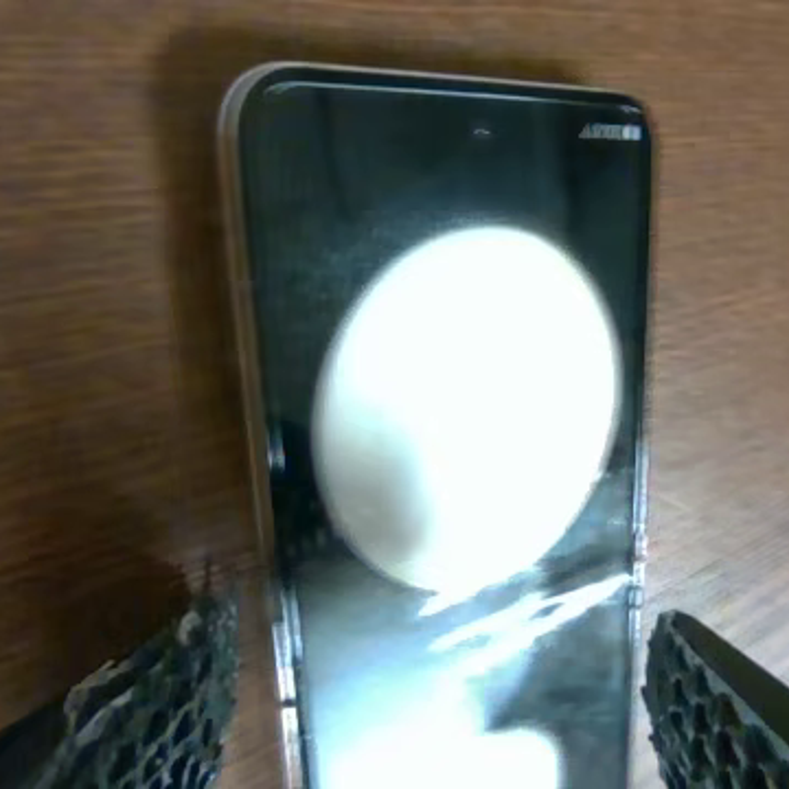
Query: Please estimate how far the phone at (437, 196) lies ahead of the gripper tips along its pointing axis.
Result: 0.024 meters
